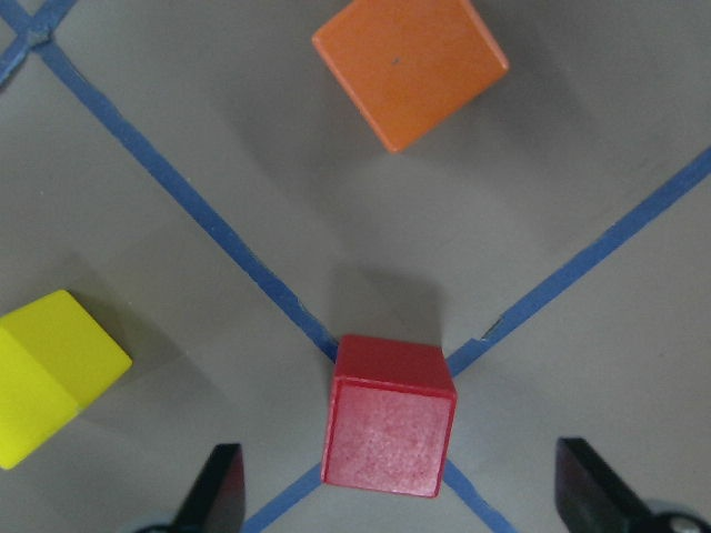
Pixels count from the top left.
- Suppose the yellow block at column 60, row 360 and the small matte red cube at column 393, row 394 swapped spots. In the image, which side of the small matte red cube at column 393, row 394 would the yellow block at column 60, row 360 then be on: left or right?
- Right.
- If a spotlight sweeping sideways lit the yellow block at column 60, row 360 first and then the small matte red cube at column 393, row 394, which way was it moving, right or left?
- Right.
